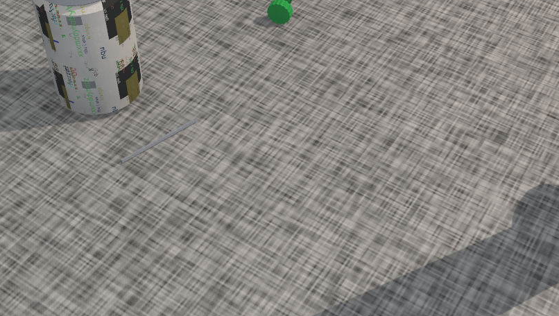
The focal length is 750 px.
Give the depth of the bolt at column 281, row 8 relative to the camera. Give it in inches.
about 28.7 inches
In terms of distance to the camera, which is greater: pixel column 115, row 28 or pixel column 166, row 13?
pixel column 166, row 13
I'd like to know the distance between the bolt at column 281, row 8 and pixel column 49, row 53. Give it in inches.
about 9.1 inches
